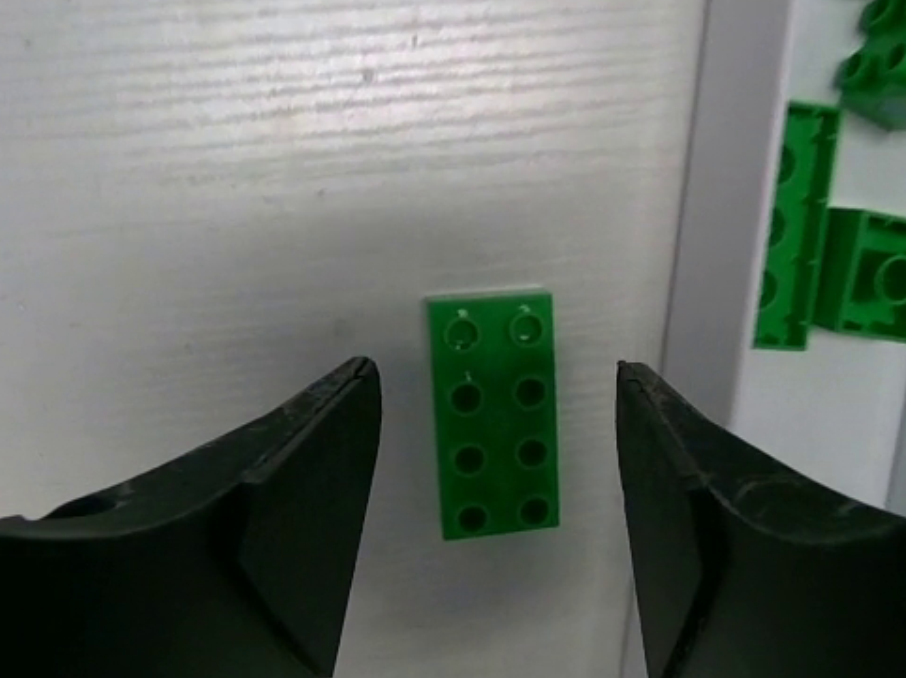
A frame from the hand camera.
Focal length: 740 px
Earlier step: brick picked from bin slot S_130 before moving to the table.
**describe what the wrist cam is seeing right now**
Two black gripper fingers are open on either side of a green 2x4 toy brick on a pale surface, with more green bricks beyond a light-coloured divider on the right.

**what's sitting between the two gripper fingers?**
a green studded brick

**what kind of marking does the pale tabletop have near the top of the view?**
It has thin, roughly parallel grey lines running across it like wood grain, with a few small dark specks.

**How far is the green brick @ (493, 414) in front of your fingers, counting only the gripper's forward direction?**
11 mm along the approach axis.

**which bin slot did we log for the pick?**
slot S_130

